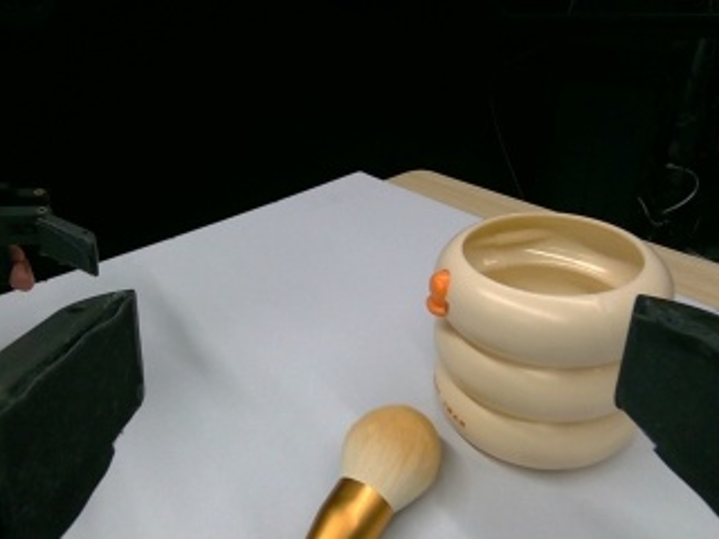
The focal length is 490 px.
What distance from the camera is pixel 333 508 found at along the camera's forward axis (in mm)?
211

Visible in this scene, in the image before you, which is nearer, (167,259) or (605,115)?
(167,259)

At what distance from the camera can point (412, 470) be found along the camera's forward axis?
0.721 feet

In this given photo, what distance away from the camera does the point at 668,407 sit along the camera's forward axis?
79mm

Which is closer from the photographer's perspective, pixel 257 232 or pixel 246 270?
pixel 246 270

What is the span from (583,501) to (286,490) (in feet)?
0.459

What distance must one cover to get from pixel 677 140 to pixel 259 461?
4.992ft

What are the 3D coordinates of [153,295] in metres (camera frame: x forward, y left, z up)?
(0.417, 0.180, -0.023)

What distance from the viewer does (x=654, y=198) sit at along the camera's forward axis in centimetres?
138.3

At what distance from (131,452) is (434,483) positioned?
0.171 metres

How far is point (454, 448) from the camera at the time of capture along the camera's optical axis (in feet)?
0.850

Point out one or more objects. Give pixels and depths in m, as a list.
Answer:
- makeup brush (376,472): 0.218 m
- orange duck bill (439,293): 0.228 m

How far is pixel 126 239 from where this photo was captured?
943mm

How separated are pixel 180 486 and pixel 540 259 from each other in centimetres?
23.0

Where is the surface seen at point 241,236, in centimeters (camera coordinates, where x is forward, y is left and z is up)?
(49.8, 12.2, 3.4)

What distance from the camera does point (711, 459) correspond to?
0.073 meters

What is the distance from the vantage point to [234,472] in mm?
257

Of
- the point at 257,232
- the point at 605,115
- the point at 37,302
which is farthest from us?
the point at 605,115
